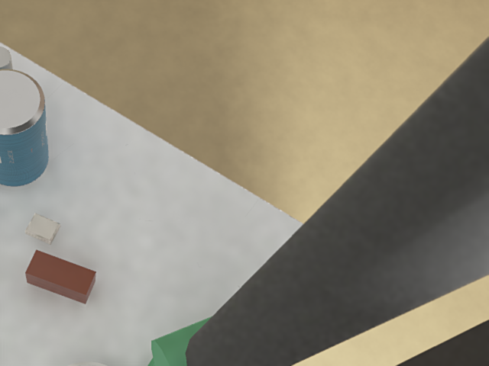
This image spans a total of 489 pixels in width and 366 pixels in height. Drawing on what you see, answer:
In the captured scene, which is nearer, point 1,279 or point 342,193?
point 342,193

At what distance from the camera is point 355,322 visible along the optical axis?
289 mm

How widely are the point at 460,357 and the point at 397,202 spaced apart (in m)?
0.660

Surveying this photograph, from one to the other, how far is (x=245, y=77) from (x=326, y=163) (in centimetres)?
29.7

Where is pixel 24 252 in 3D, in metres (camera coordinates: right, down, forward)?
(-0.214, 0.067, 0.739)

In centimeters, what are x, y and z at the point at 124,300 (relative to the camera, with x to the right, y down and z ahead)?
(-11.7, 11.4, 73.9)

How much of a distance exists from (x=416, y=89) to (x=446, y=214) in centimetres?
186.0

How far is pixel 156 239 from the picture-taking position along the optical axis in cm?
77.1

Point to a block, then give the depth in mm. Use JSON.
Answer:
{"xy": [60, 277], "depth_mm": 703}

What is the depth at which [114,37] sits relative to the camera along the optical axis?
1.870 metres

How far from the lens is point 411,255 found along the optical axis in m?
0.219

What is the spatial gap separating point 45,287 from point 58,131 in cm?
17.1

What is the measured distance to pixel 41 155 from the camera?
0.734 m

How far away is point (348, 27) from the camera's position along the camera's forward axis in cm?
203.0

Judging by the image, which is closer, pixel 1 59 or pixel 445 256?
pixel 445 256

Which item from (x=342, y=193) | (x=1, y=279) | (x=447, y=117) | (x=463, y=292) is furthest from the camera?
(x=463, y=292)

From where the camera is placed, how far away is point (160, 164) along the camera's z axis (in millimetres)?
806

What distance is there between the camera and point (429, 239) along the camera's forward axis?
0.677ft
